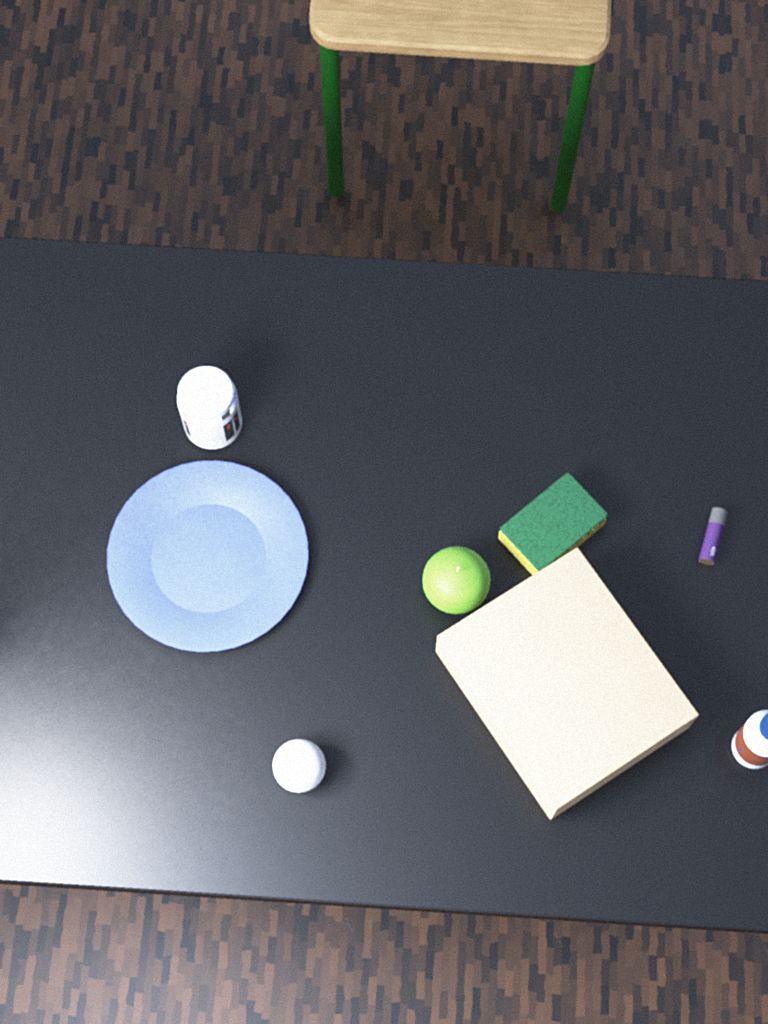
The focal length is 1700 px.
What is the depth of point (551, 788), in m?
1.794
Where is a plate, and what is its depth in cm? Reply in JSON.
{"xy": [207, 556], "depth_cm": 194.6}
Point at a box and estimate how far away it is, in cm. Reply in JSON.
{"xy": [564, 682], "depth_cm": 183.2}
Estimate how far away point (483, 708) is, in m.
1.843
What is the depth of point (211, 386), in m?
1.915
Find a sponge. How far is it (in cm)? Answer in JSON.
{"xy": [552, 524], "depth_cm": 192.9}
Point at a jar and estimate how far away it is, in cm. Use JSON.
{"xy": [209, 407], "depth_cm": 190.6}
